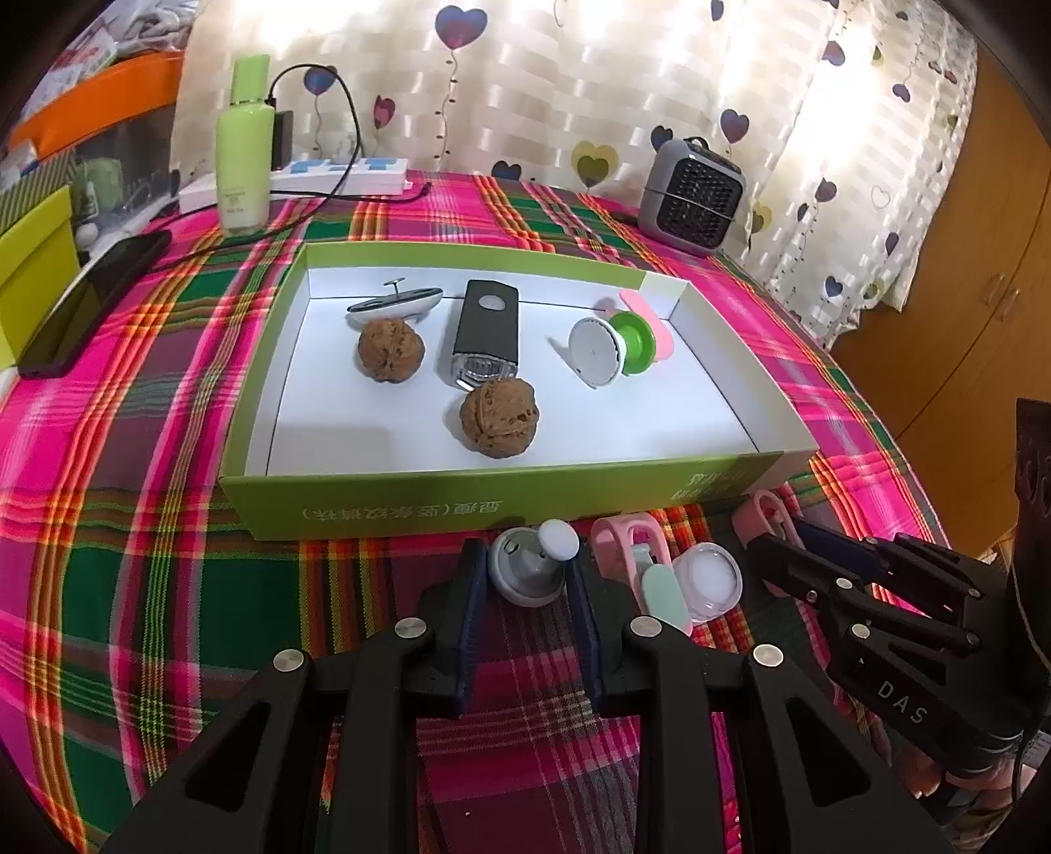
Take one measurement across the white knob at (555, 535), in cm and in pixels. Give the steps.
Real size ~ 1.2 cm
Edges: (545, 521), (570, 558)
Apparent size = sqrt((570 - 545)**2 + (558 - 521)**2) = 45 px
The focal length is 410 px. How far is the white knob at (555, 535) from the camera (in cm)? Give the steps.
Depth = focal length * real size / apparent size = 410 * 1.2 / 45 = 10.9 cm
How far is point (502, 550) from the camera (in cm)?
11.8
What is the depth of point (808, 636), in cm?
13.4
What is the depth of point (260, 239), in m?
0.229
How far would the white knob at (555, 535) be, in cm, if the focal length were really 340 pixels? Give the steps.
Depth = focal length * real size / apparent size = 340 * 1.2 / 45 = 9.1 cm
